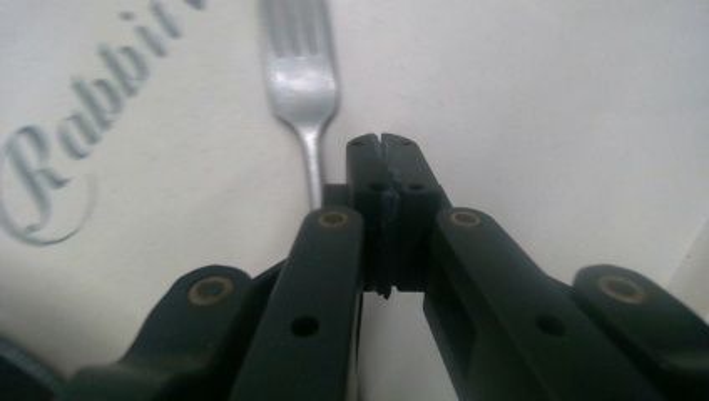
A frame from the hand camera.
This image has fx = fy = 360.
Does the camera see the silver fork at pixel (301, 79) at a greater distance than the spot at (577, 323)?
Yep
Kindly provide the distance between the spot at (224, 162) and the silver fork at pixel (301, 79). No need to be exact. Answer in a sentence.
The actual distance between the spot at (224, 162) and the silver fork at pixel (301, 79) is close to 38 millimetres.
What depth does the camera see the spot at (193, 171) at? No need to be exact. Answer in a sentence.
Looking through the camera, the spot at (193, 171) is about 119 millimetres away.
Please tell me the depth of the spot at (402, 181) as seen from the camera. No need to be exact. Answer in a sentence.
The spot at (402, 181) appears at a camera distance of 88 millimetres.
How far is the spot at (525, 238) from me, looking through this camera? No need to be exact. Answer in a sentence.
Judging by eye, the spot at (525, 238) is 133 millimetres from the camera.
What's the 3D distance the spot at (525, 238) to the spot at (592, 141)? No need to be exact. Answer in a sentence.
The real-world distance between the spot at (525, 238) and the spot at (592, 141) is approximately 45 millimetres.
Estimate the distance between the camera and the spot at (592, 141). No need to be exact. Answer in a sentence.
In this image, the depth of the spot at (592, 141) is roughly 136 millimetres.
Please determine how far apart the spot at (193, 171) and the spot at (286, 161) are. No need to be exact. Answer in a sentence.
The vector from the spot at (193, 171) to the spot at (286, 161) has a length of 31 millimetres.
